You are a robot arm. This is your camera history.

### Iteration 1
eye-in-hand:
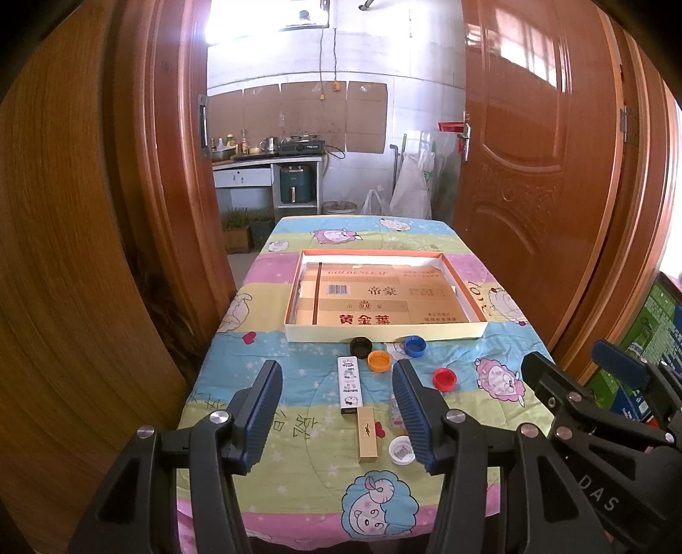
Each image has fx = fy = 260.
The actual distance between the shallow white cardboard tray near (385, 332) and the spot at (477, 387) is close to 14.9 centimeters.
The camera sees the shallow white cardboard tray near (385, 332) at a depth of 35.5 centimeters.
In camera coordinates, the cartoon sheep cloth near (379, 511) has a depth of 18.2 centimeters.
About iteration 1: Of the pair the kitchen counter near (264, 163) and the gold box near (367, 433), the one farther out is the kitchen counter.

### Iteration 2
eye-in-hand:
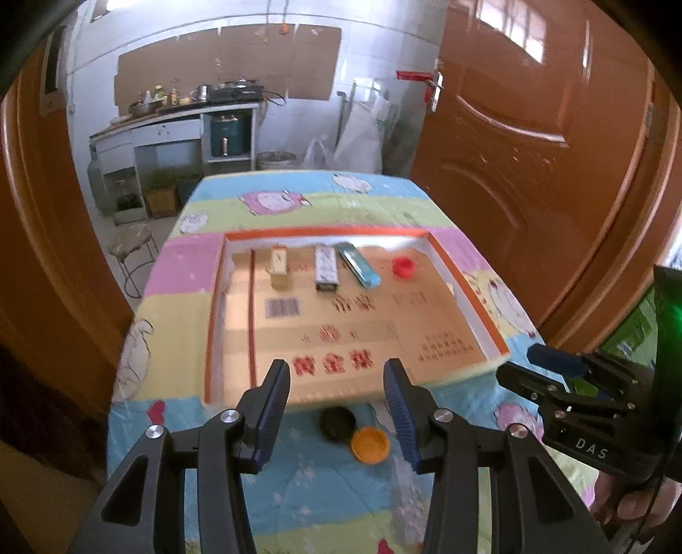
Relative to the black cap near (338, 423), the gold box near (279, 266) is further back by 10.2 centimeters.

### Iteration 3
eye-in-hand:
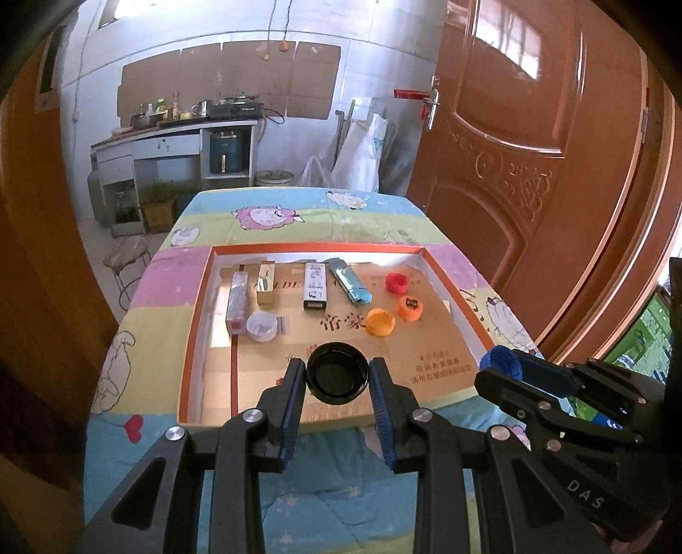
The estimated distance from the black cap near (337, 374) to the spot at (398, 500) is 12.7 centimeters.
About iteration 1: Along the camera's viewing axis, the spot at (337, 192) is 215.2 centimeters out.
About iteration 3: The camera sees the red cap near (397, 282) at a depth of 33.8 centimeters.
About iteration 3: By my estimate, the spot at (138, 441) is 14.2 centimeters from the camera.
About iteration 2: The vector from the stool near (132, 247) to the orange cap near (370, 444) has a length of 121.9 centimeters.
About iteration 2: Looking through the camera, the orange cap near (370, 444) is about 18.7 centimeters away.
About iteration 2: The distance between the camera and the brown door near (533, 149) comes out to 45.2 centimeters.
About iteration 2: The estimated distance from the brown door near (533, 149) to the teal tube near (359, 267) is 60.2 centimeters.
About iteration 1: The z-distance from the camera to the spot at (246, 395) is 9.0 centimeters.
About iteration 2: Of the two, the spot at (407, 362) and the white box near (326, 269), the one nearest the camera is the spot at (407, 362).
